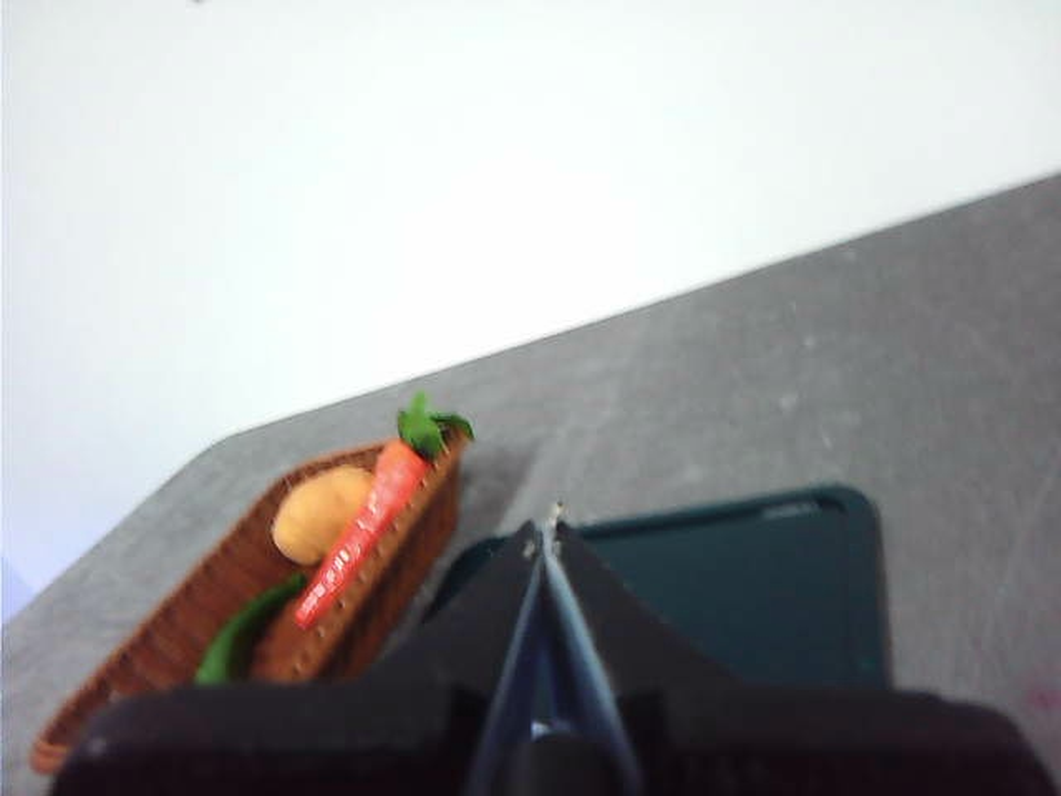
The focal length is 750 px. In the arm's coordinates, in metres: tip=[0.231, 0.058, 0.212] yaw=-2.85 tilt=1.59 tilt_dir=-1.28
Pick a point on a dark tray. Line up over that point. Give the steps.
Dark tray: pixel (746, 579)
Spot straight below the gripper: below the picture
Error right in the picture ≈ 0.043 m
Error up in the picture ≈ 0.223 m
Picture right, in the arm's axes = (cos(yaw), sin(yaw)) = (cos(-2.85), sin(-2.85)) = (-0.958, -0.287)
Picture up, in the arm's axes = (-sin(yaw), cos(yaw)) = (0.287, -0.958)
Move = error right * picture right + error up * picture up = 0.043 * (-0.958, -0.287) + 0.223 * (0.287, -0.958) = (0.023, -0.226) m
Target = tip + move = (0.231, 0.058) + (0.023, -0.226) = (0.254, -0.168) m
Distance to move = sqrt(0.023^2 + (-0.226)^2) = 0.227 m
Lined up to begin with (within 0.02 m)? 0.227 >= 0.02, so no
